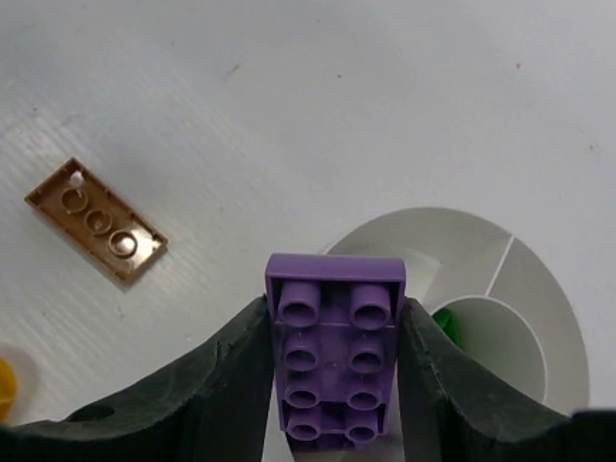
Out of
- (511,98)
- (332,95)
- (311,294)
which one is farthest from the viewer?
(511,98)

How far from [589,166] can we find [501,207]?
3.45 inches

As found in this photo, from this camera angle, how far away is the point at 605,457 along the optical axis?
31 mm

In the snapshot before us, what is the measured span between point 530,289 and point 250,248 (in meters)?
0.151

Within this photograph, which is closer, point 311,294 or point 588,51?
point 311,294

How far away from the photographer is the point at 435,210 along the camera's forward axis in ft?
0.811

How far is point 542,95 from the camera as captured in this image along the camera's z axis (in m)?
0.398

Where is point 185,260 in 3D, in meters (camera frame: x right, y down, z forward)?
(-0.066, 0.016, 0.307)

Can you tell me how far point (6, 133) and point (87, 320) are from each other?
0.106m

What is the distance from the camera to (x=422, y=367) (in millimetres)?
96

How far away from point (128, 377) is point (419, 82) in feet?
0.836

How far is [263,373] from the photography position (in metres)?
0.128

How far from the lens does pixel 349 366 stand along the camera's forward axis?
13.6cm

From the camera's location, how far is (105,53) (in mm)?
323

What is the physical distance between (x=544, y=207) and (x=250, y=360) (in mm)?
318

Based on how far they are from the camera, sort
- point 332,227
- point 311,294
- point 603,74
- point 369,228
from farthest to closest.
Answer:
1. point 603,74
2. point 332,227
3. point 369,228
4. point 311,294

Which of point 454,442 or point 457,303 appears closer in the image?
point 454,442

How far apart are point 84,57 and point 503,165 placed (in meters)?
0.268

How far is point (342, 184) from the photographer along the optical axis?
1.117 ft

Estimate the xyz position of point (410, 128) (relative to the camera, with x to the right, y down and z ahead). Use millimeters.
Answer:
(68, -67, 362)

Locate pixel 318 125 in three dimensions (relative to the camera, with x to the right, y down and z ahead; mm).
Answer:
(7, -65, 346)

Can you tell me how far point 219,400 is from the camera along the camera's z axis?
0.089 meters

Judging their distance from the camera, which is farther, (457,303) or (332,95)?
(332,95)
